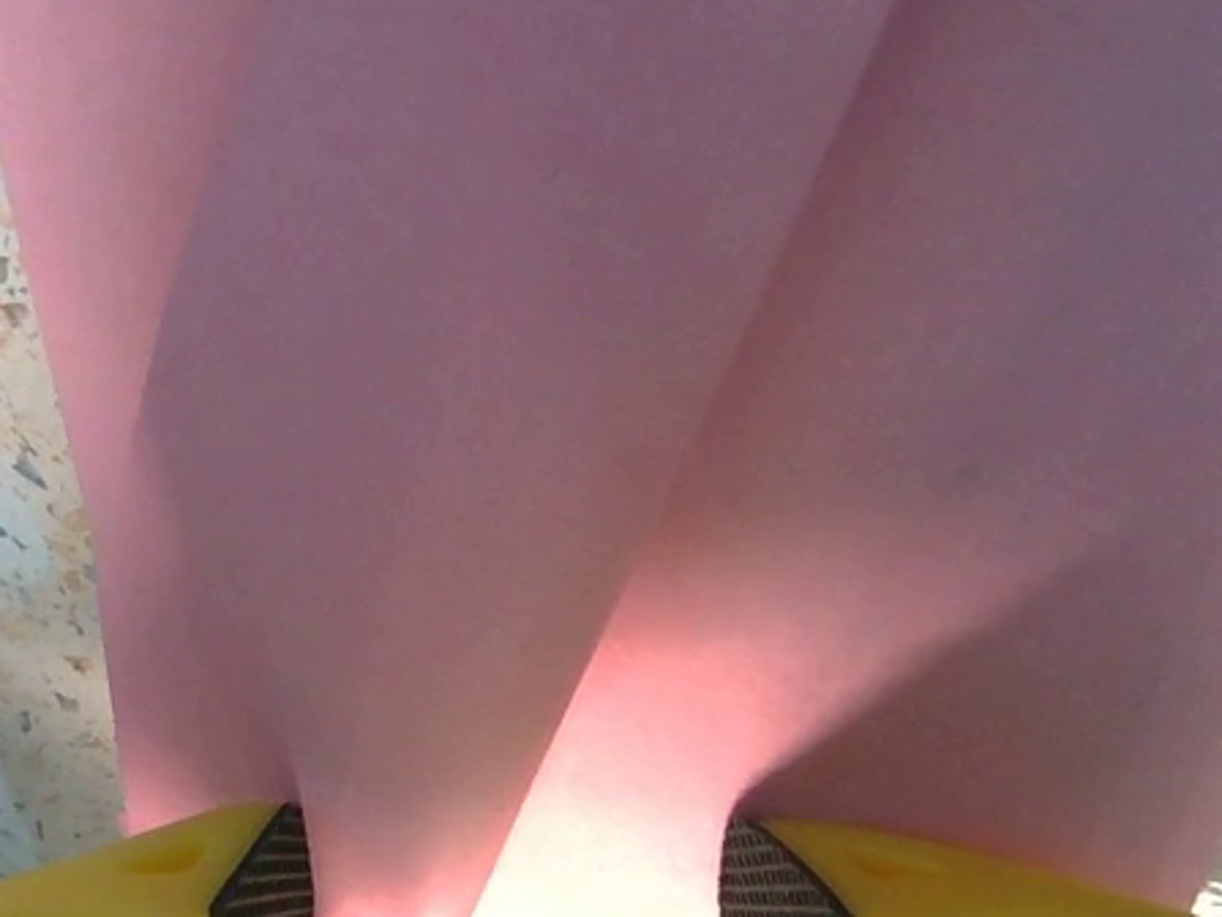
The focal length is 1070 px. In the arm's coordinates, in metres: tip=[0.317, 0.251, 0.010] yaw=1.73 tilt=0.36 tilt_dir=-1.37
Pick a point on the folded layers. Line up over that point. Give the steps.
Folded layers: at (535, 342)
Going straight down, the gripper lands at: (540, 832)
Offset right in the picture ≈ 0.000 m
Offset up in the picture ≈ 0.047 m
Picture right, in the arm's axes = (cos(yaw), sin(yaw)) = (cos(1.73), sin(1.73)) = (-0.159, 0.987)
Picture up, in the arm's axes = (-sin(yaw), cos(yaw)) = (-0.987, -0.159)
Move = offset right × picture right + offset up × picture up = 0.000 × (-0.159, 0.987) + 0.047 × (-0.987, -0.159) = (-0.046, -0.007) m
New position = tip + move = (0.317, 0.251) + (-0.046, -0.007) = (0.271, 0.244) m
Distance to move = √((-0.046)² + (-0.007)²) = 0.047 m
Lined up before moving (within 0.02 m)? 0.047 ≥ 0.02, so no
